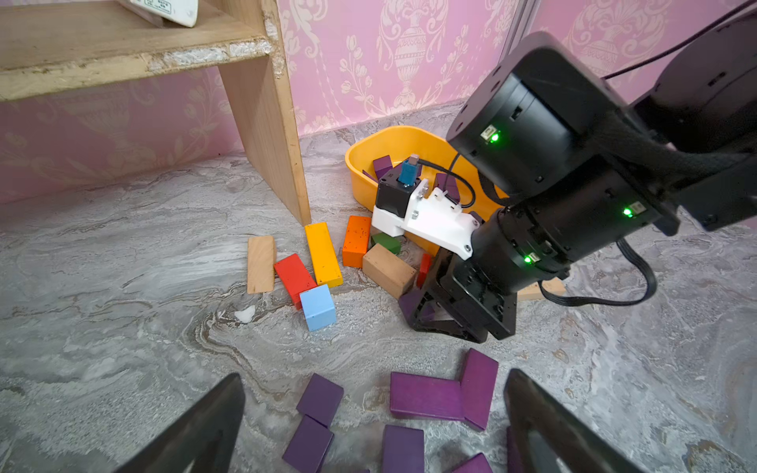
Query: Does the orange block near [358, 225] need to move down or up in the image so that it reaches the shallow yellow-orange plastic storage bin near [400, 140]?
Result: Up.
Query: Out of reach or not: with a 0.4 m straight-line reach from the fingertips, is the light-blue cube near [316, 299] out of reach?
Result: No.
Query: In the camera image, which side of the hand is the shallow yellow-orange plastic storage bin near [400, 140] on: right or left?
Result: Right.
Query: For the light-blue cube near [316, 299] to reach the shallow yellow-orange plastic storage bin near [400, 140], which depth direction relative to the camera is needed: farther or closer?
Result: Farther.
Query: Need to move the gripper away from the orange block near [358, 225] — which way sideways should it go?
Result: Right.
